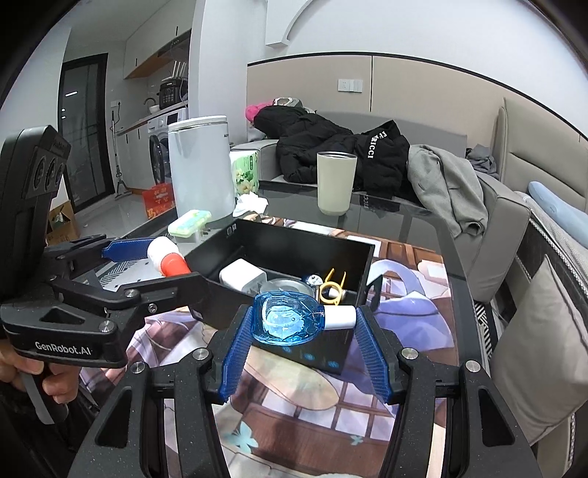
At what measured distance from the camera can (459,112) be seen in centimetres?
94.9

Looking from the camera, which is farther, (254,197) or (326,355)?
(254,197)

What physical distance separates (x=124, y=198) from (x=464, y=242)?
11.352 ft

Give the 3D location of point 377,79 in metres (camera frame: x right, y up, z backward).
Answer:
(0.480, 1.152, -1.091)

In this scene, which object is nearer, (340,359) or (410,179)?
(340,359)

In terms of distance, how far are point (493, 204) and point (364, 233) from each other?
633mm

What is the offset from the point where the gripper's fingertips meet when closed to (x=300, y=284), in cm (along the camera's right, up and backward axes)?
(-0.5, 0.3, -12.5)

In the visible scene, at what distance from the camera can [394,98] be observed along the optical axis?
1.12m

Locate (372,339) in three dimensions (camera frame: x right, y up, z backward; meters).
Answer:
(0.028, -0.035, -0.086)

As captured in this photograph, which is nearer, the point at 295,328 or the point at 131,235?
the point at 295,328

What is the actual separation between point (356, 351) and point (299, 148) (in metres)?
0.98

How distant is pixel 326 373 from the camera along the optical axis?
0.18 metres

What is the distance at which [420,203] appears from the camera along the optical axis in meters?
0.80

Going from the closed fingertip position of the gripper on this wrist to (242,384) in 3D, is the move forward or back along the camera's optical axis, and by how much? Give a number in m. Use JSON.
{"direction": "forward", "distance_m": 0.042}

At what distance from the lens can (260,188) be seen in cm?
64.9

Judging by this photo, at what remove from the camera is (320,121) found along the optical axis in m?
1.11

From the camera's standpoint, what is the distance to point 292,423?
14.4cm

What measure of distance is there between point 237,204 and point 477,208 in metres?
0.84

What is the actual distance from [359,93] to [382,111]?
19.7 centimetres

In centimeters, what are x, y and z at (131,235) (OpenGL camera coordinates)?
(-40.0, 4.4, -40.8)

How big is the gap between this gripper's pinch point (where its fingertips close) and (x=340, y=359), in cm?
6.8

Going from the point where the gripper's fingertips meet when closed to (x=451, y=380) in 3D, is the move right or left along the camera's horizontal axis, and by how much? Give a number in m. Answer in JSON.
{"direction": "right", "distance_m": 0.053}

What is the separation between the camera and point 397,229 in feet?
1.44

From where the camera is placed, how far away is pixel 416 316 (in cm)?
24.0

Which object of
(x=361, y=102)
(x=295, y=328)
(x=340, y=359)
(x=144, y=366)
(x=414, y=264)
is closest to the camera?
(x=144, y=366)

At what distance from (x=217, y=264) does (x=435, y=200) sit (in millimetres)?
805

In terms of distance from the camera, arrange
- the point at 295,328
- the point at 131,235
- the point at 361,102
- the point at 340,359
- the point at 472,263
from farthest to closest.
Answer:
the point at 361,102, the point at 472,263, the point at 131,235, the point at 340,359, the point at 295,328
